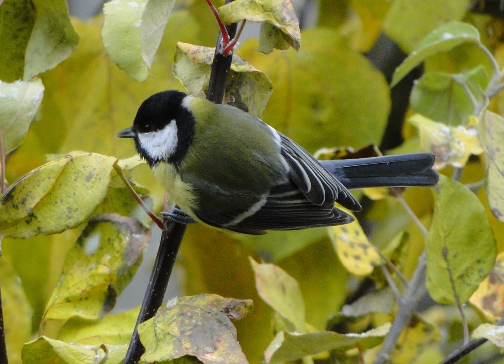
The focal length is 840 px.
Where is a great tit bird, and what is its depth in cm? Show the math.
Pixel: (253, 168)
Endpoints: (117, 135), (434, 183)
Apparent size = √((434 - 117)² + (183 - 135)²) = 321 px
Physical size ≈ 13.4 cm
Distance = focal length × physical size / apparent size = 840 × 13.4 / 321 = 35.1 cm
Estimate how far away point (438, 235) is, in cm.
29.3
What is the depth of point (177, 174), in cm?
35.4
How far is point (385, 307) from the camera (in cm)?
32.7
